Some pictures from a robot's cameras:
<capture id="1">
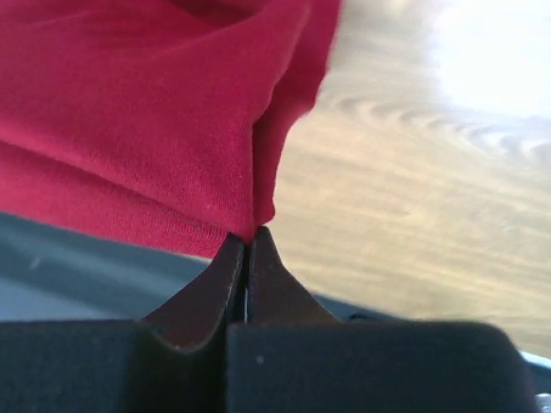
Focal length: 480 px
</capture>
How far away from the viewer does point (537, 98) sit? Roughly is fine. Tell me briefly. Looks like 29 cm.
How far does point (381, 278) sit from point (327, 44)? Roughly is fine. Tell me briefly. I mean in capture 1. Looks like 21 cm.
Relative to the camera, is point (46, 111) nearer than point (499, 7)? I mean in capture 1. Yes.
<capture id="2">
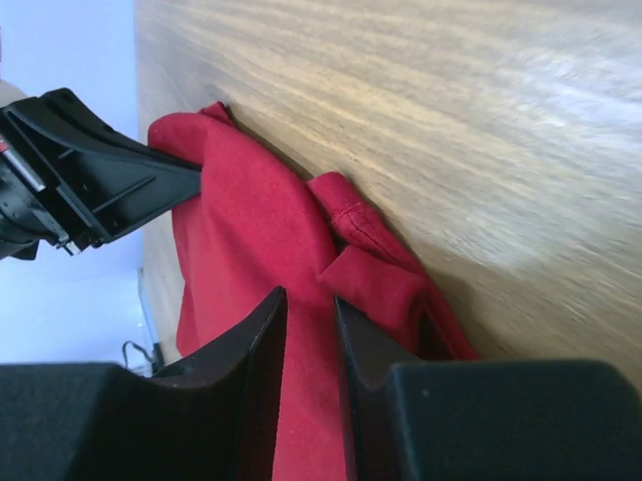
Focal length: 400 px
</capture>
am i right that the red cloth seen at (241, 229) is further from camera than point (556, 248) Yes.
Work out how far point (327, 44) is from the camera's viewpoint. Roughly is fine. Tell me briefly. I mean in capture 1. 29 cm or so.
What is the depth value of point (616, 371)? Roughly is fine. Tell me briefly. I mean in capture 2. Approximately 3 cm.
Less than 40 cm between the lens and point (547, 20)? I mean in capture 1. Yes.
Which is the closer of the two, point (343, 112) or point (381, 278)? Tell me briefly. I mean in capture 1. The closer one is point (343, 112).
